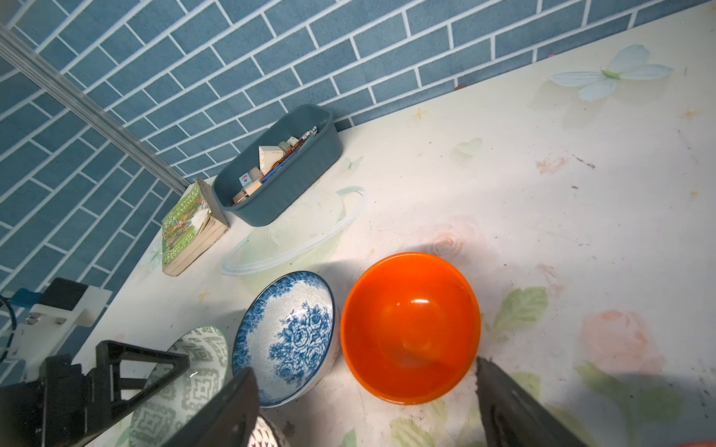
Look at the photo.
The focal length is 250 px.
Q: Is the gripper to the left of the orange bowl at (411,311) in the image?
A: yes
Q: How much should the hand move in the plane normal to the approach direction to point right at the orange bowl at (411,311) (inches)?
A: 1.9 inches to the right / 3.4 inches down
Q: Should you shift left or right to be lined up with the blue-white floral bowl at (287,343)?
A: left
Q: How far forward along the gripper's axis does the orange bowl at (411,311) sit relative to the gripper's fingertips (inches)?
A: 4.9 inches
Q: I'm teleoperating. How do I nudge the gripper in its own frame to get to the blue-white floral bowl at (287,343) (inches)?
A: 3.3 inches to the left / 5.7 inches down / 5.4 inches forward
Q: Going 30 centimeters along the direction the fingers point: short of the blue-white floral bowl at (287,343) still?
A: no
